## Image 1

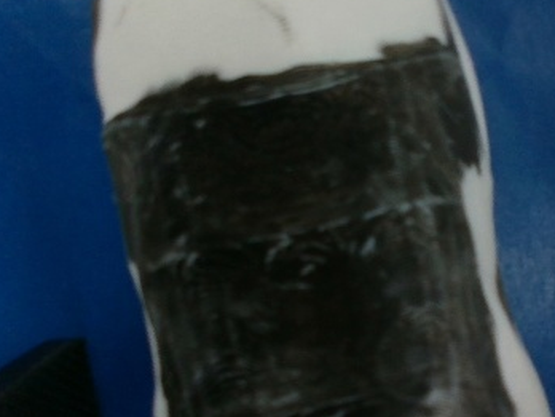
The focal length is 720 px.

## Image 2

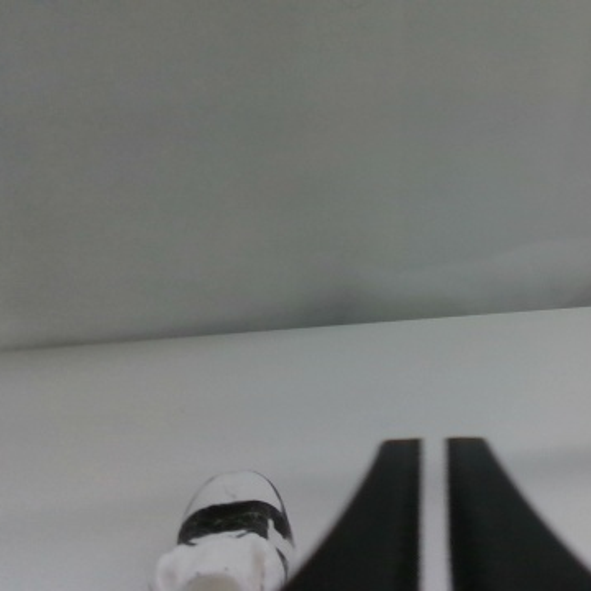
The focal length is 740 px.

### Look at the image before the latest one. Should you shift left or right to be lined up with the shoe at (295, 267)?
Compared with the jaws, the shoe at (295, 267) is off to the left.

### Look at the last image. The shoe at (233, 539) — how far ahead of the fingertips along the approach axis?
Only counting the approach direction, the shoe at (233, 539) is forward of the fingertip plane by 5.0 inches.

